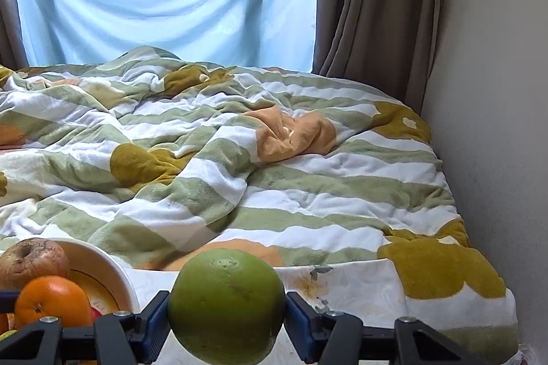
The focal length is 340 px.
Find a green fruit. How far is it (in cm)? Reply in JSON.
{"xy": [227, 300], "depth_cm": 11.3}
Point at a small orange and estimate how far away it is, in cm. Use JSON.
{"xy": [57, 296], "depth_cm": 17.5}
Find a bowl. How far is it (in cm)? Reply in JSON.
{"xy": [99, 276], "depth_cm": 29.2}
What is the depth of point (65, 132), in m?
0.78
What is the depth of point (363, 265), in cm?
30.2
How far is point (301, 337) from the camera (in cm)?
10.3
